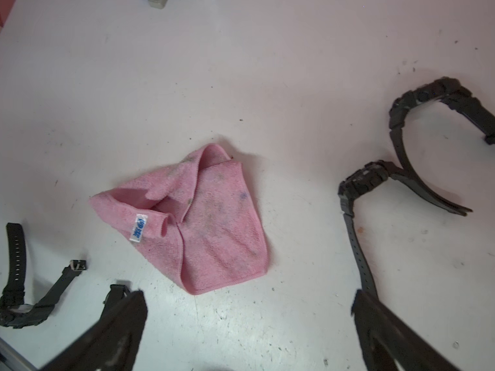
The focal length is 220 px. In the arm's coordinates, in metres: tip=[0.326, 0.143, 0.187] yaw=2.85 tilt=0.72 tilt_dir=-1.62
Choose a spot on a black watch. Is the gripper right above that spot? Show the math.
Black watch: pixel (361, 181)
Going straight down, the gripper lands at: (282, 258)
Offset right in the image ≈ 0.083 m
Offset up in the image ≈ 0.074 m
Image right, in the arm's axes = (cos(yaw), sin(yaw)) = (cos(2.85), sin(2.85)) = (-0.958, 0.287)
Image up, in the arm's axes = (-sin(yaw), cos(yaw)) = (-0.287, -0.958)
Move = offset right · image right + offset up · image up = 0.083 · (-0.958, 0.287) + 0.074 · (-0.287, -0.958) = (-0.101, -0.047) m
New position = tip + move = (0.326, 0.143) + (-0.101, -0.047) = (0.225, 0.096) m
Length of the move = √((-0.101)² + (-0.047)²) = 0.111 m
Lined up (within 0.02 m)? 0.111 ≥ 0.02, so no
